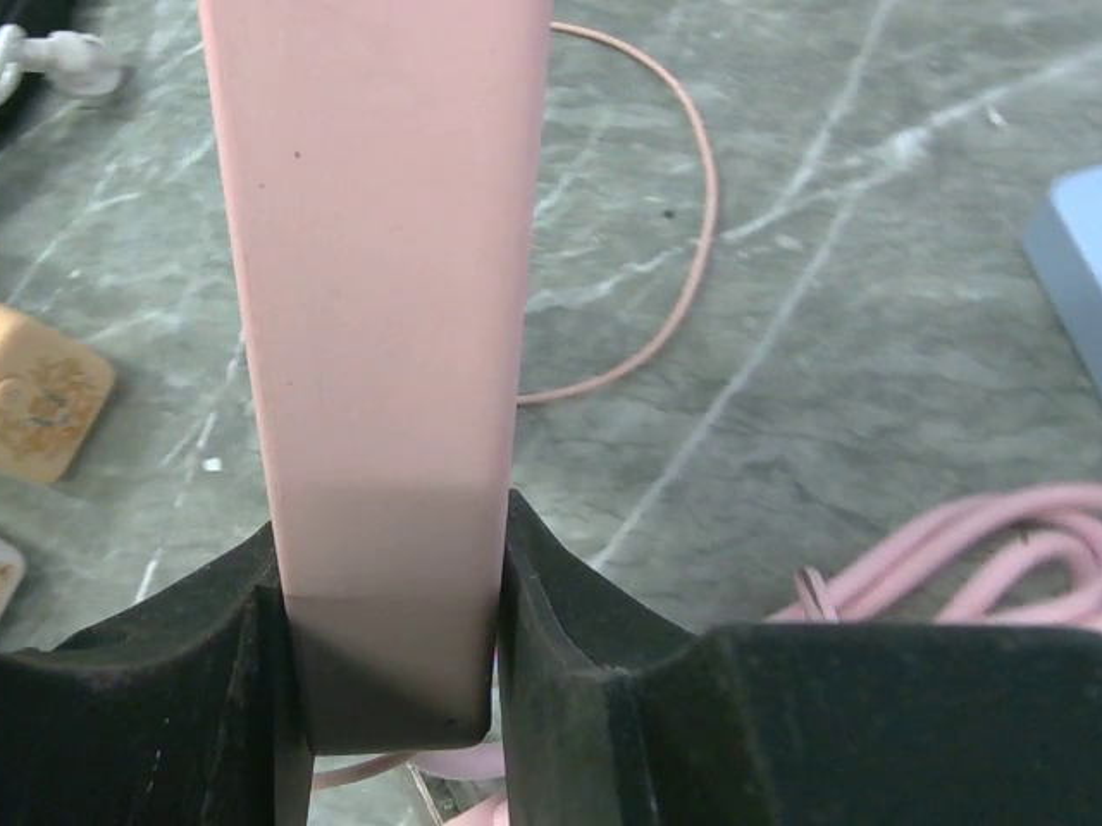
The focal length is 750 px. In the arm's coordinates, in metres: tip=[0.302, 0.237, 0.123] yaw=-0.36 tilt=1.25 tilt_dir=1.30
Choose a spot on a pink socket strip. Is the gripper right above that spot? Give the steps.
Pink socket strip: at (377, 102)
Where the gripper would land: (519, 583)
Error right in the picture ~ 0.027 m (measured in the arm's xy plane; from this camera angle, the point appears left of the landing spot)
Error up in the picture ~ 0.009 m
Picture right, in the arm's axes = (cos(yaw), sin(yaw)) = (cos(-0.36), sin(-0.36)) = (0.936, -0.352)
Picture up, in the arm's axes = (-sin(yaw), cos(yaw)) = (0.352, 0.936)
Move = error right * picture right + error up * picture up = 0.027 * (0.936, -0.352) + 0.009 * (0.352, 0.936) = (0.028, -0.001) m
New position = tip + move = (0.302, 0.237) + (0.028, -0.001) = (0.330, 0.236) m
Length of the move = sqrt(0.028**2 + (-0.001)**2) = 0.028 m
Lined up (within 0.02 m)? 0.028 >= 0.02, so no
